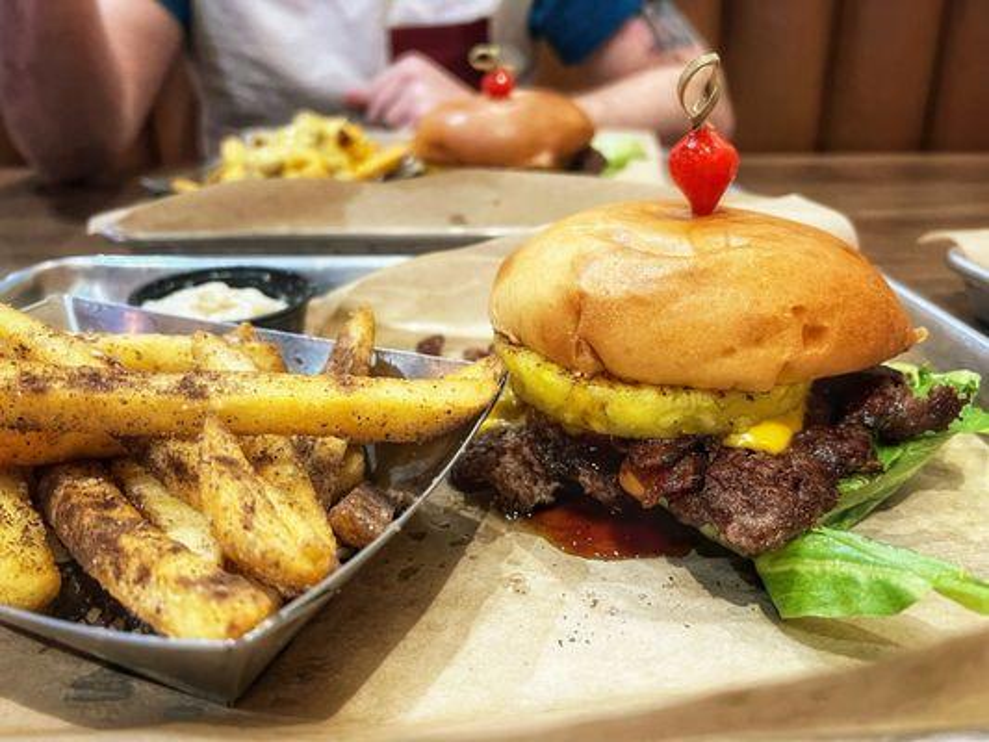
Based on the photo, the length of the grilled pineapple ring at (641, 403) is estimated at 7.4 cm.
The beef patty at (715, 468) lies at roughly 36.2 cm from the camera.
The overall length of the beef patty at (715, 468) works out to 13.2 cm.
